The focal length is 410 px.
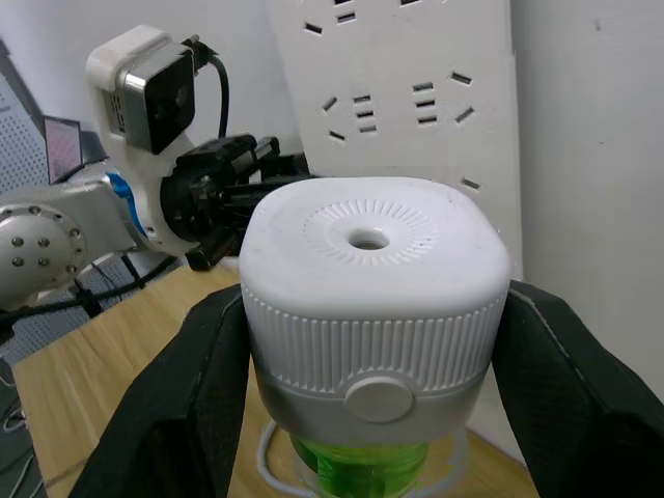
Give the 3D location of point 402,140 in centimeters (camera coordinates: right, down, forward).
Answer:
(3.0, -4.9, 17.7)

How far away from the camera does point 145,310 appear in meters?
0.58

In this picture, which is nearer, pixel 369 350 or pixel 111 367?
pixel 369 350

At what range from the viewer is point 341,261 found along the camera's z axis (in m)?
0.08

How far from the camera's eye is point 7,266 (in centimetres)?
21.2

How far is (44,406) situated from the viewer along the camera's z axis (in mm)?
467

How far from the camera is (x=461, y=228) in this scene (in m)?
0.09

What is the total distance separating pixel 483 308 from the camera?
73 millimetres

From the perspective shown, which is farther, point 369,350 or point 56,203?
point 56,203

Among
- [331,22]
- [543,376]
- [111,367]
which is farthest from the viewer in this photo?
[111,367]

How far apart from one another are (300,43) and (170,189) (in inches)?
3.91

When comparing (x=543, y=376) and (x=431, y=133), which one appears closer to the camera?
(x=543, y=376)

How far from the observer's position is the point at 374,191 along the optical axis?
106mm

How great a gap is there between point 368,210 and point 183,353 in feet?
0.17

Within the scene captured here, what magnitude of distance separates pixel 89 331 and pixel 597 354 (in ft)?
2.11

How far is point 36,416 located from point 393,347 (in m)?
0.55

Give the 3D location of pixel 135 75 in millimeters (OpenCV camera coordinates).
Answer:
(-85, -76, 171)

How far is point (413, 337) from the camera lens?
0.07m

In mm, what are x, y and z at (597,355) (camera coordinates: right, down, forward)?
(43, 17, 65)

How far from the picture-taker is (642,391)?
6.0 centimetres

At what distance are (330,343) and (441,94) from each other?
5.01 inches

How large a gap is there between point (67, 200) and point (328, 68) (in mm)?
165

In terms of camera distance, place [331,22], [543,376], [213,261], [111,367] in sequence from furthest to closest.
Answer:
[111,367], [213,261], [331,22], [543,376]
